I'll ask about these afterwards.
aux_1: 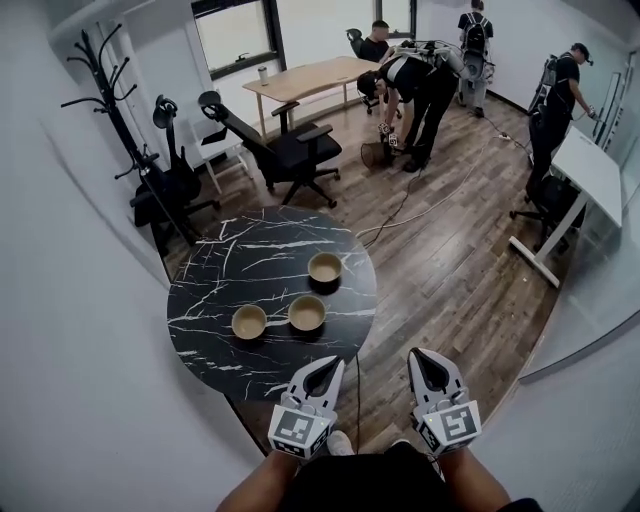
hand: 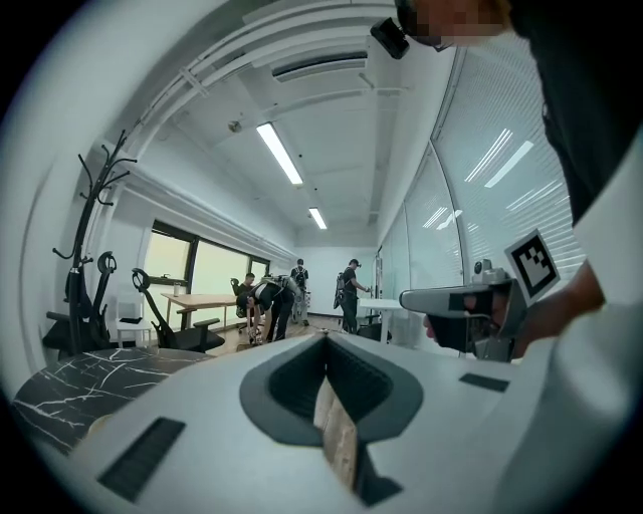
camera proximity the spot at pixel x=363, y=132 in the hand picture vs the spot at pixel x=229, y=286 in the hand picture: The spot at pixel x=363, y=132 in the hand picture
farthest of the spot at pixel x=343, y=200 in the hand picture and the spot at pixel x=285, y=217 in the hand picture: The spot at pixel x=285, y=217 in the hand picture
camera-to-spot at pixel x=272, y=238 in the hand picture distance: 4.33 meters
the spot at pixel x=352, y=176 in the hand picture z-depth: 3.14 meters
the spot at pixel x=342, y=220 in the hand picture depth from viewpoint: 5.18 meters
